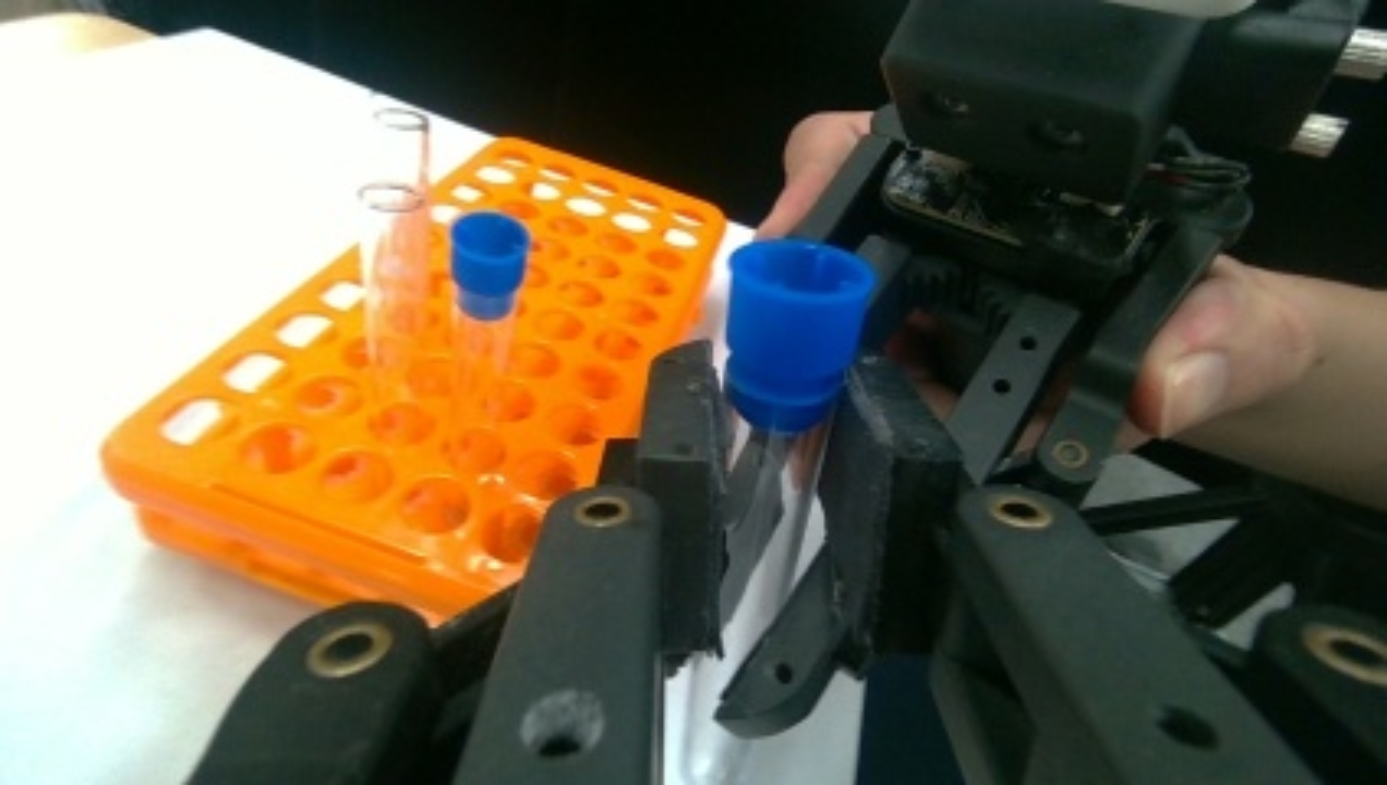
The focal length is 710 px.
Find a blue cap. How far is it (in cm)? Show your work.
Position in the image: (783, 335)
Endpoints: (794, 431), (804, 245)
Span in the image = sqrt((804 - 794)^2 + (431 - 245)^2) = 186 px
Actual span: about 2.5 cm
Depth = focal length * actual span / span in the image = 710 * 2.5 / 186 = 9.5 cm
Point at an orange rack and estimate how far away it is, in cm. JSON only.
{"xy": [286, 479], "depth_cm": 18.1}
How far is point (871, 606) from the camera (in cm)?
8.2
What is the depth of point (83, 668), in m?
0.181
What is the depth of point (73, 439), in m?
0.227
